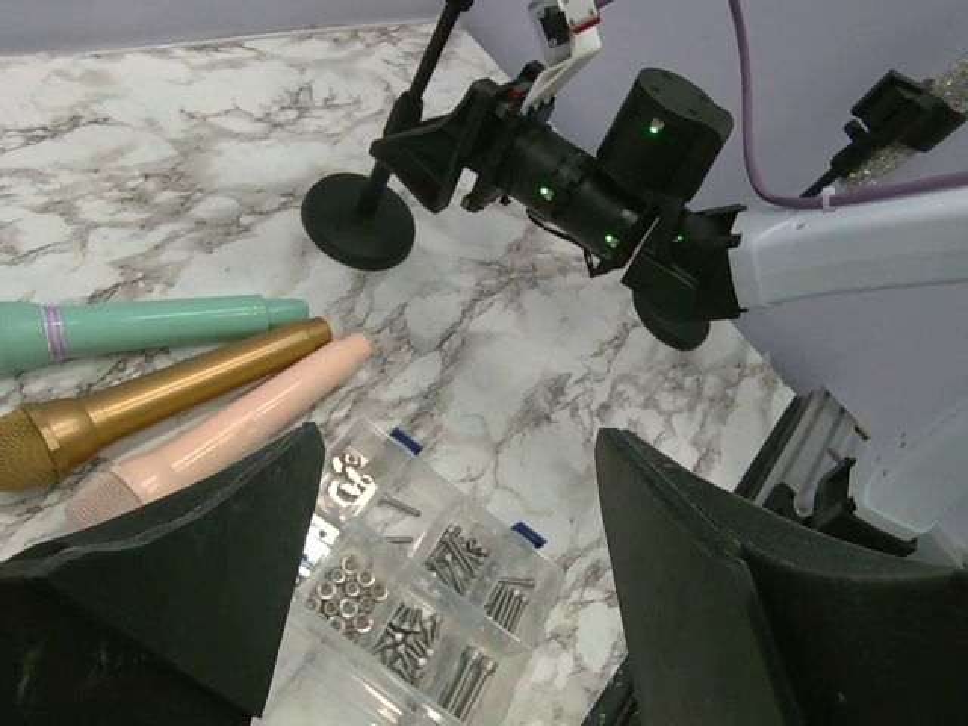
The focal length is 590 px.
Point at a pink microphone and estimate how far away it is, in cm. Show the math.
Position in the image: (266, 409)
Endpoints: (68, 521), (369, 354)
Size in the image = sqrt((369 - 68)^2 + (521 - 354)^2) = 344 px
Actual size: about 23.0 cm
Distance from the camera = focal length * actual size / size in the image = 590 * 23.0 / 344 = 39.4 cm
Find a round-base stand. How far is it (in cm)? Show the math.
Position in the image: (374, 242)
Endpoints: (306, 198), (412, 247)
Size in the image = sqrt((412 - 306)^2 + (247 - 198)^2) = 117 px
Actual size: about 10.6 cm
Distance from the camera = focal length * actual size / size in the image = 590 * 10.6 / 117 = 53.5 cm
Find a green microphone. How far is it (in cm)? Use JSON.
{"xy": [38, 333], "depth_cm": 36.4}
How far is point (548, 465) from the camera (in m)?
0.539
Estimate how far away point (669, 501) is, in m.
0.096
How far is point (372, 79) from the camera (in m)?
0.696
